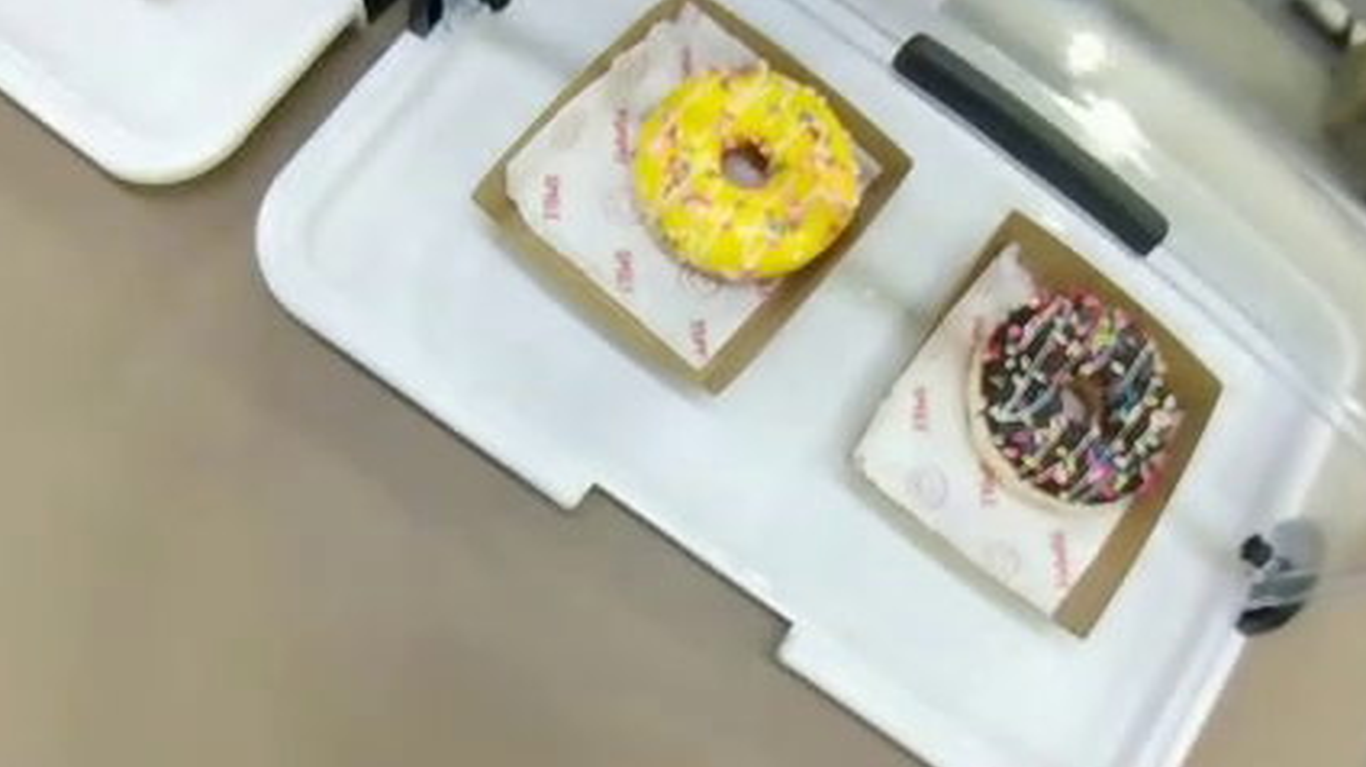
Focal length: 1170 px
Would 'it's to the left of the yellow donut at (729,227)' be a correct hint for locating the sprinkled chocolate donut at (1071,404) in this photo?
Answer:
No
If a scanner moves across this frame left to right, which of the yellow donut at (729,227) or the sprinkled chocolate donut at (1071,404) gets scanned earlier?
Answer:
The yellow donut
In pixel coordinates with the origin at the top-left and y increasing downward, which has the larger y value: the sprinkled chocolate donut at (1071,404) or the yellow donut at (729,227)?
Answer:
The sprinkled chocolate donut
